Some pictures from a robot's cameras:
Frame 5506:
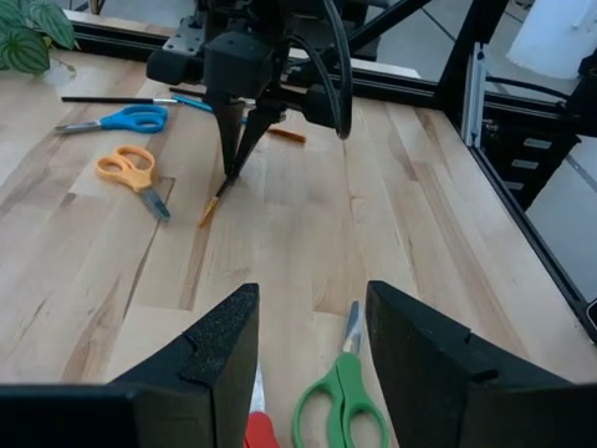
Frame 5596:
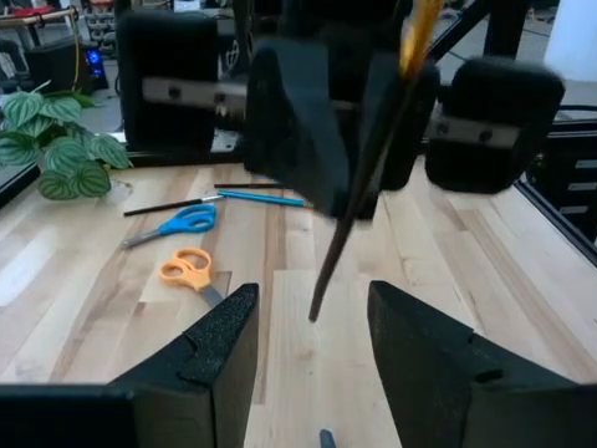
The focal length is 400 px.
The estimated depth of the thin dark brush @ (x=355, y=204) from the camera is 11.3 centimeters.
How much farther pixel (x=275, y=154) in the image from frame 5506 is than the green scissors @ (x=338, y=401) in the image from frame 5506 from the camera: 21.1 centimeters.
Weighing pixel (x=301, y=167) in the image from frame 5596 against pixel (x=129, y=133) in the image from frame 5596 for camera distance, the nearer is pixel (x=301, y=167) in the image from frame 5596.
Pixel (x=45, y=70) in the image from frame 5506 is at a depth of 48.7 centimeters.
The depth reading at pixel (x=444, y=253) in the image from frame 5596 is 43.4 centimeters.
